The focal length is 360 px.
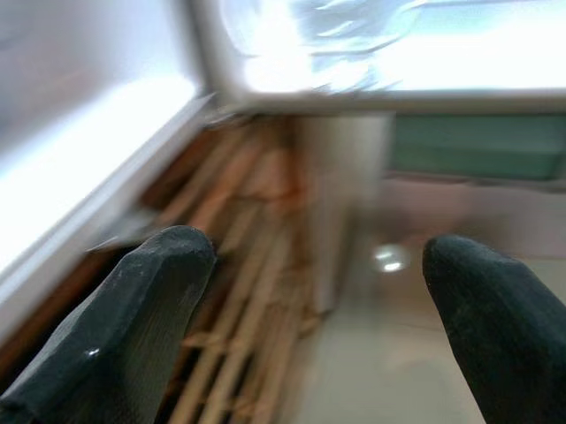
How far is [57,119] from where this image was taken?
316 millimetres

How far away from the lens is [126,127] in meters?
0.294

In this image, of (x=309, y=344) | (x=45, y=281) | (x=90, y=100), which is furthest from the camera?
(x=309, y=344)

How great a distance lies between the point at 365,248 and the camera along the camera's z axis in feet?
2.696

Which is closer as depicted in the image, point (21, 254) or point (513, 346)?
point (513, 346)

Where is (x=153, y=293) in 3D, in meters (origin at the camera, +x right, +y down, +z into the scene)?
(-0.025, 0.015, 0.067)

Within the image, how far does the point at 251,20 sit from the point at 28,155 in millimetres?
230

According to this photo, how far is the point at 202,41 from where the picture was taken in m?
0.365

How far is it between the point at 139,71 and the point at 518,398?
408 mm

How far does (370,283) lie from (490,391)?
2.992 ft

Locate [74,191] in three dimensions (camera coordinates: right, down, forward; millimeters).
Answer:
(-137, -16, 231)

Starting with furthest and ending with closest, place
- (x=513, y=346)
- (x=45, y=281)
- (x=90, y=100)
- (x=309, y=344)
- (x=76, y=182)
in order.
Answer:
(x=309, y=344)
(x=90, y=100)
(x=76, y=182)
(x=45, y=281)
(x=513, y=346)

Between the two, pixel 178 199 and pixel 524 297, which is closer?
pixel 524 297

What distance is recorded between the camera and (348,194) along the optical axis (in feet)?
2.726

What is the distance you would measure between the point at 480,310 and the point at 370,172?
0.827 metres

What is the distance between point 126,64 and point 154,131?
0.507ft

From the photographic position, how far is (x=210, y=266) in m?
0.104

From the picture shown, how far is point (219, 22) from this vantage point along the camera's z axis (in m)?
0.355

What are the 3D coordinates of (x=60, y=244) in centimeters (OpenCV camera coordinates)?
(-12.4, 1.6, 19.5)

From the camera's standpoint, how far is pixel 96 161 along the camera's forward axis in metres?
0.258

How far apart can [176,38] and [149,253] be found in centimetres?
37.3

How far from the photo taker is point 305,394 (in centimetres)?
80.5

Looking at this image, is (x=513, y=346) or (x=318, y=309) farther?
(x=318, y=309)
